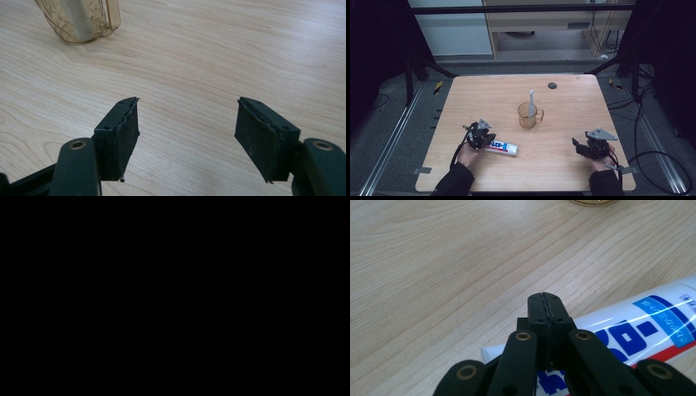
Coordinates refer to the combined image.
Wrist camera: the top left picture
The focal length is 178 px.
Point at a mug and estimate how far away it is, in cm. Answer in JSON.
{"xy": [76, 20], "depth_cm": 21.5}
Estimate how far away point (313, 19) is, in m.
0.289
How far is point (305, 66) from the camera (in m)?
0.218
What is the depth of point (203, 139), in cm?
15.8
